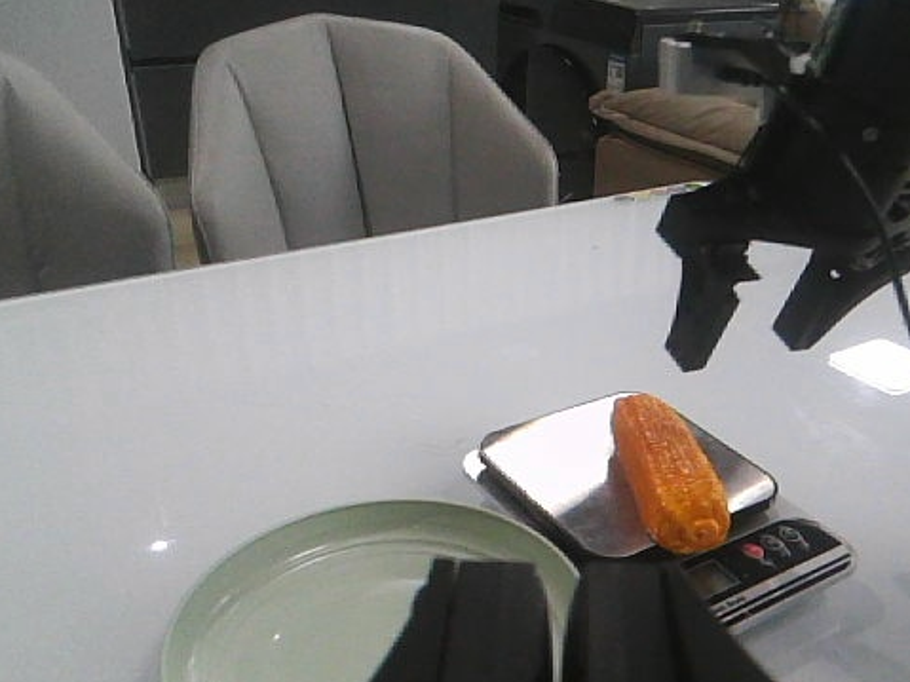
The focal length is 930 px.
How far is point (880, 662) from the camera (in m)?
0.471
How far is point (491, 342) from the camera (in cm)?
77.2
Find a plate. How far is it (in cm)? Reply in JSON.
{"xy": [278, 641], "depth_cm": 45.1}
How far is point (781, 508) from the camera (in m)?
0.539
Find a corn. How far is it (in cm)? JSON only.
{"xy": [679, 491], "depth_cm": 46.3}
